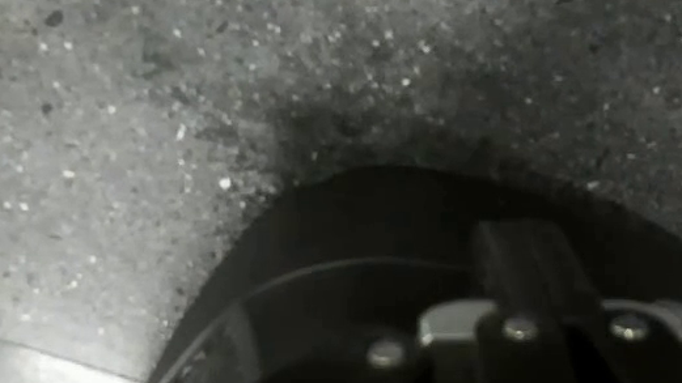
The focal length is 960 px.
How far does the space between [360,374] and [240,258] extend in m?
0.110

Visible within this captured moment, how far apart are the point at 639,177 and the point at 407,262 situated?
65 millimetres

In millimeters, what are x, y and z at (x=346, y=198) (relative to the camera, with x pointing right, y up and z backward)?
(1, -1, -214)

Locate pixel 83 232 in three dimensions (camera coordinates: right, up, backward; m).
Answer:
(-0.067, -0.011, -0.249)

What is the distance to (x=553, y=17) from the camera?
0.196 meters

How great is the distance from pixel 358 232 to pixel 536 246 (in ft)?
0.171

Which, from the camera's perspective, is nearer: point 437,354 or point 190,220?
point 437,354

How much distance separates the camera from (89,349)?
28.1cm

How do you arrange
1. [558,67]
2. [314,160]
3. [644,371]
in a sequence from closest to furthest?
[644,371]
[558,67]
[314,160]

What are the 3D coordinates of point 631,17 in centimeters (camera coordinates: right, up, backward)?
(5.9, 3.5, -19.5)

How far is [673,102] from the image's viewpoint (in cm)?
20.6

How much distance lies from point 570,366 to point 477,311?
27mm

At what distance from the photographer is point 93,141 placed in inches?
9.03

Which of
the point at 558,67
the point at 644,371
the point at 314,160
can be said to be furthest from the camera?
the point at 314,160

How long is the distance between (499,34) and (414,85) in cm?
2.2

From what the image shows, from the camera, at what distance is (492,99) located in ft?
0.689

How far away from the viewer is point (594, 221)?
0.744 feet

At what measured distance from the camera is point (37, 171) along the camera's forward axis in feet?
0.780

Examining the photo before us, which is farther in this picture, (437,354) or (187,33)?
(187,33)

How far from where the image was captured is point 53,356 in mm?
287

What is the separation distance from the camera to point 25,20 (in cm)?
21.0
